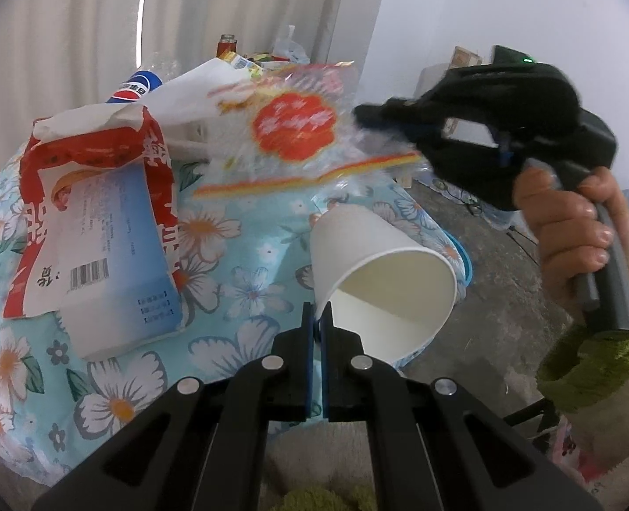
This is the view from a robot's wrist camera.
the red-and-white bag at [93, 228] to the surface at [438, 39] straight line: 190.8 cm.
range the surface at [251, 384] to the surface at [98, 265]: 11.8 cm.
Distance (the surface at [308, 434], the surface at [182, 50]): 130.7 cm.
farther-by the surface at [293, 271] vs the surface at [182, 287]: 2.9 cm.
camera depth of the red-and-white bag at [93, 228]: 13.0 cm.
